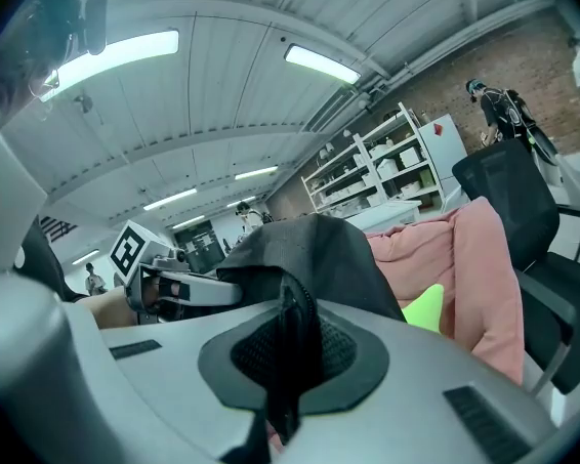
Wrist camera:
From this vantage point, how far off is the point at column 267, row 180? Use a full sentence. The estimated depth of the point at column 267, row 180 from the camera is 5.44 m.
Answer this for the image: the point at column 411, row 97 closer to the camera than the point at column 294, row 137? Yes
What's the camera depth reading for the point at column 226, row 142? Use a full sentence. The range from the camera to the point at column 226, row 142 is 2.78 m.
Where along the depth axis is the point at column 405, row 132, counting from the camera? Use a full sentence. Relative to the camera, the point at column 405, row 132 sits at a depth of 2.24 m.
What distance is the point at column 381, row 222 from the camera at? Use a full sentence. Looking through the camera, the point at column 381, row 222 is about 0.96 m away.
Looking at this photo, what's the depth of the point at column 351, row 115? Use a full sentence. Seen from the camera, the point at column 351, row 115 lies at a depth of 2.86 m.
